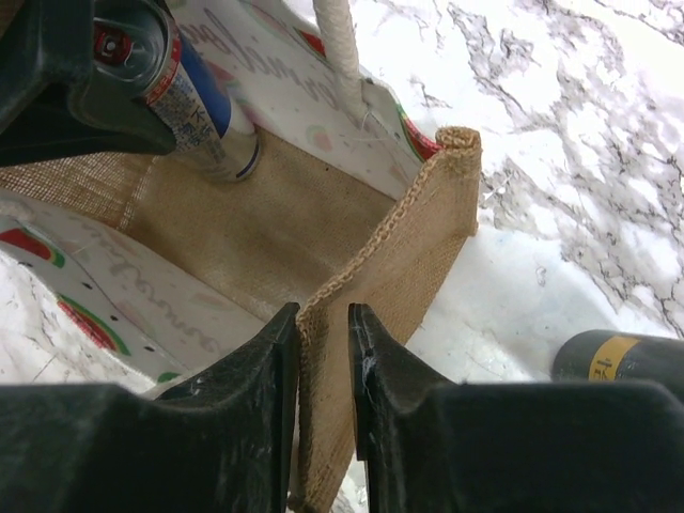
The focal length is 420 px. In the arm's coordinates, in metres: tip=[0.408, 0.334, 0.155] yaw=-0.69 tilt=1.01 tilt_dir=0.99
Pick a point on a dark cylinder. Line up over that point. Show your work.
Dark cylinder: pixel (596, 355)
Where the gripper would land: (324, 310)
Offset right in the picture: about 0.121 m
Offset up in the picture: about -0.022 m
Picture right, in the arm's axes = (cos(yaw), sin(yaw)) = (cos(-0.69), sin(-0.69)) = (0.771, -0.637)
Picture up, in the arm's axes = (-sin(yaw), cos(yaw)) = (0.637, 0.771)
Move = offset right * picture right + offset up * picture up = 0.121 * (0.771, -0.637) + (-0.022) * (0.637, 0.771) = (0.079, -0.094) m
Goal = tip + move = (0.408, 0.334) + (0.079, -0.094) = (0.487, 0.240) m
Distance to move = sqrt(0.079^2 + (-0.094)^2) = 0.123 m
Lined up already (within 0.02 m)? 0.123 >= 0.02, so no
